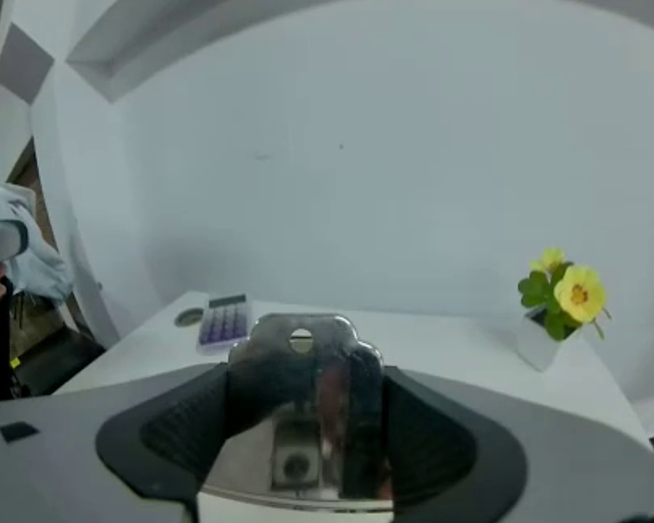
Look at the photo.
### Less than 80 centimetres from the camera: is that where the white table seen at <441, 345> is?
yep

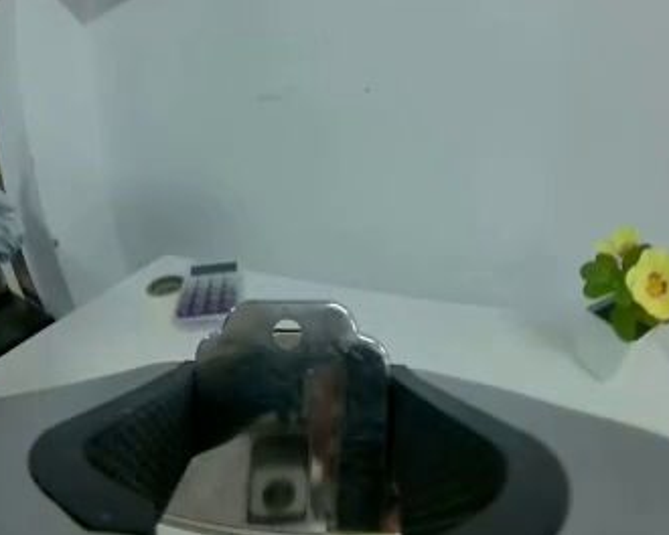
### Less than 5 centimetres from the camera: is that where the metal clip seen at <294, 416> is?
nope

